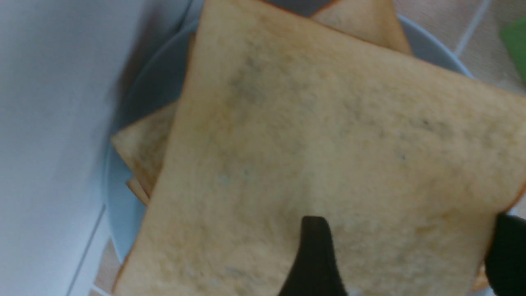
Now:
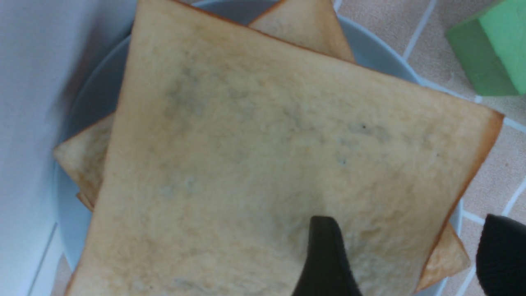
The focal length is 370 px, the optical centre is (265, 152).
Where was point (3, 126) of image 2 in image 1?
[62, 113]
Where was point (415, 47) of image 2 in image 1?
[466, 46]
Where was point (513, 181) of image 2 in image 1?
out of view
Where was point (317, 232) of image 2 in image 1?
on the gripper
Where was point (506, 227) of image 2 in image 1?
on the gripper
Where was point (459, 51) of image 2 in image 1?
[514, 51]
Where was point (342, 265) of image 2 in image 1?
on the gripper
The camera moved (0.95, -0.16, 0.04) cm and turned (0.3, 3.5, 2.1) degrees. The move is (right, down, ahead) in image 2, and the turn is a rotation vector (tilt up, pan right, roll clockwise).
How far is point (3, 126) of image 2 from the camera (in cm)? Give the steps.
Same point in image 1: (62, 113)
Lens distortion: small
With the camera's turn undone = (62, 113) rotated by (-0.3, -3.5, -2.1) degrees = (30, 122)
Shift in x = 30 - 3 = 27 px
Pixels from centre = 30 - 265 = -235 px
Depth = (focal length * move right - pixels from centre * move ahead) / shift = (370 * 0.95 - (-235) * 0.04) / 27 = (351.5 - (-9.4)) / 27 = 360.9 / 27 = 13.4 cm
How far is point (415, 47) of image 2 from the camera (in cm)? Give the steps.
Same point in image 1: (466, 46)
Lens distortion: small
With the camera's turn undone = (466, 46) rotated by (-0.3, -3.5, -2.1) degrees = (434, 45)
Shift in x = 434 - 415 = 19 px
Pixels from centre = 434 - 265 = 169 px
Depth = (focal length * move right - pixels from centre * move ahead) / shift = (370 * 0.95 - 169 * 0.04) / 19 = (351.5 - 6.76) / 19 = 344.74 / 19 = 18.1 cm
